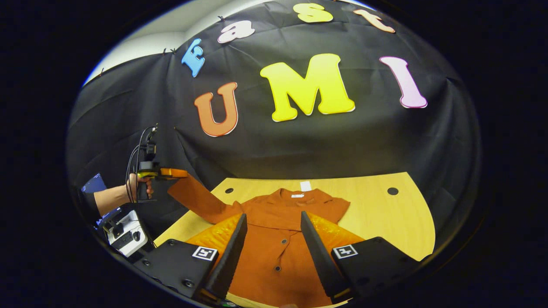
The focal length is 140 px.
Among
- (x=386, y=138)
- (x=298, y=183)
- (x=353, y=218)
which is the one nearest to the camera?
(x=353, y=218)

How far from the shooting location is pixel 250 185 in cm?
80.3

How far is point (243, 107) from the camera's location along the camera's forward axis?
0.653 metres

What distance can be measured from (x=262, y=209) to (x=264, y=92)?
585 mm

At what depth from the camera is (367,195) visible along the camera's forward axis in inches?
18.88

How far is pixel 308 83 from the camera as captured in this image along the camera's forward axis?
0.507 m

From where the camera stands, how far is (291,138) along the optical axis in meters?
0.629

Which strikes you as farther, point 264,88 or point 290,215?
point 264,88

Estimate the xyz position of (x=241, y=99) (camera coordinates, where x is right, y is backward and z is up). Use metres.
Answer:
(-0.162, -0.639, 0.308)

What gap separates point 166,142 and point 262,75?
77.8 centimetres

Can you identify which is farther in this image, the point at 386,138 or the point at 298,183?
the point at 298,183

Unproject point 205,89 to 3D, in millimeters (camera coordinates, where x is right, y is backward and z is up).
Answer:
(-393, -665, 427)

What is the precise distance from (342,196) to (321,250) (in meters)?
0.540

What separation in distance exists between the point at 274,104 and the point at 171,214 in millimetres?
1170

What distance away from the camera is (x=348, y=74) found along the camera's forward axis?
1.418 feet

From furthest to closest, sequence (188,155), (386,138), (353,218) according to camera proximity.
1. (188,155)
2. (386,138)
3. (353,218)

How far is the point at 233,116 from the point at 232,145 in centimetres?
18.6

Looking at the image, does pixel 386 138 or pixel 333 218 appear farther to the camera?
pixel 386 138

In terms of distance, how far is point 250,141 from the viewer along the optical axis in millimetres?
710

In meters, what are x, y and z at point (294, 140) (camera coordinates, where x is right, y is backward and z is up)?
(0.093, -0.630, 0.069)

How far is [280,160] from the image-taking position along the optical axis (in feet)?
2.329

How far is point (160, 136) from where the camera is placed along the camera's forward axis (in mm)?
691

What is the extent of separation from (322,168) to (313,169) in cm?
4.7
